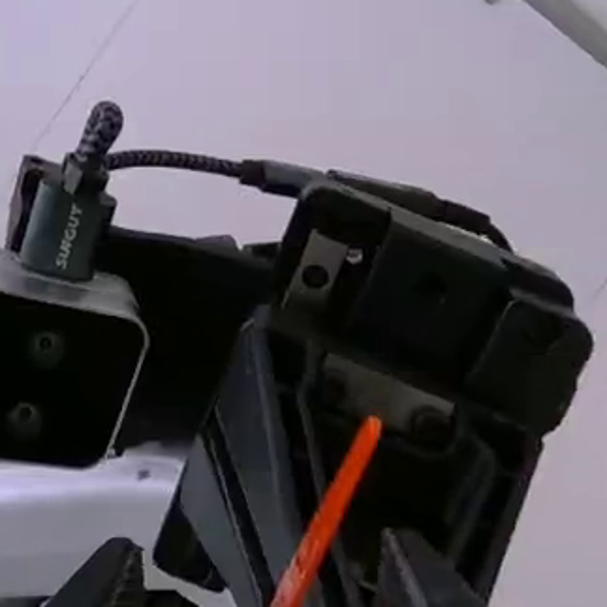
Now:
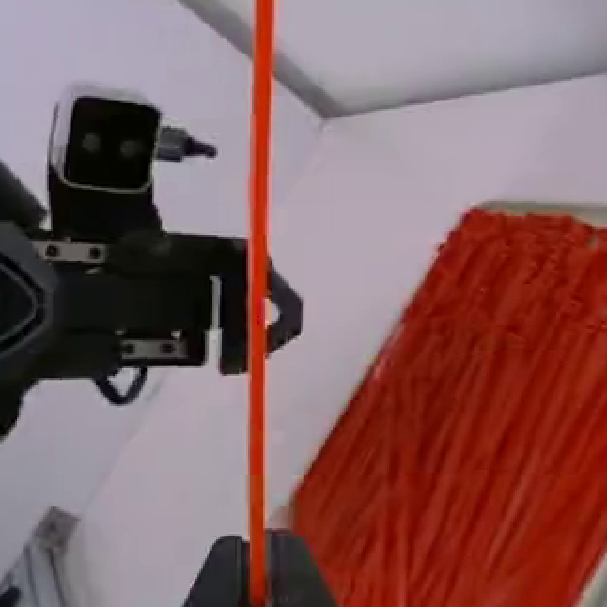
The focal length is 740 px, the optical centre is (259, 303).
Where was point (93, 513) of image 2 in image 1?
hidden
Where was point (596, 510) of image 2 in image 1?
out of view
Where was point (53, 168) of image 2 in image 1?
moved
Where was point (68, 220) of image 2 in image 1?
moved
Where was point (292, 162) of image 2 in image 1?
out of view
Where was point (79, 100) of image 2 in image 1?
moved
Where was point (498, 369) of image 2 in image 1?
out of view
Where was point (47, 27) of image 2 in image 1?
[398, 48]
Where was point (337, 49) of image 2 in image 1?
out of view
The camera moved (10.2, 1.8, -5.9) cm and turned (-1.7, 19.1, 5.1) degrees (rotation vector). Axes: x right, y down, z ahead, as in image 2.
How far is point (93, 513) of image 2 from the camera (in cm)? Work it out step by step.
In image 1: hidden, so can't triangulate
Depth by eye ~ 89.9 cm
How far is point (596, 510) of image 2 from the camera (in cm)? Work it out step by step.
In image 1: out of view, so can't triangulate
Depth by eye ~ 36.4 cm
